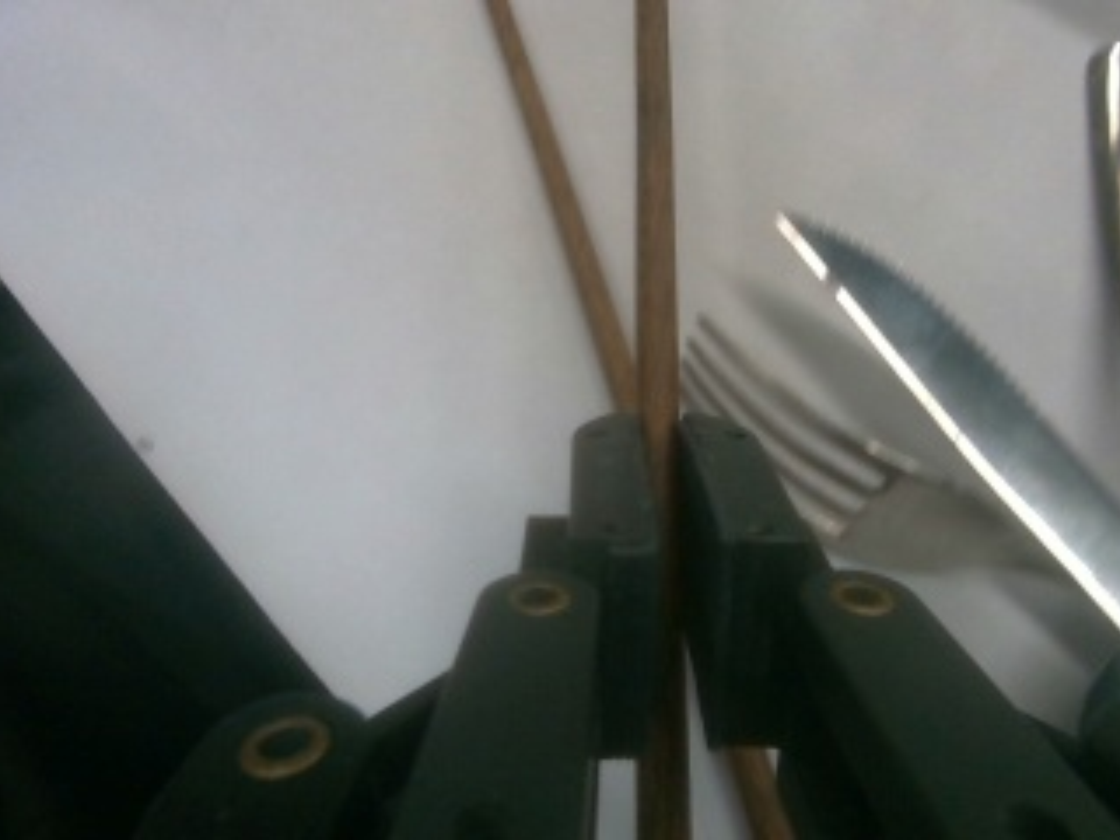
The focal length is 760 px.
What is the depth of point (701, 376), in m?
0.148
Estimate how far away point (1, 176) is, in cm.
16.9
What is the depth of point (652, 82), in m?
0.156
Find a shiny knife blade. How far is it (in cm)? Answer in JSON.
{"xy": [1051, 495], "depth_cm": 12.4}
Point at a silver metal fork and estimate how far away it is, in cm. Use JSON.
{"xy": [894, 516], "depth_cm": 13.6}
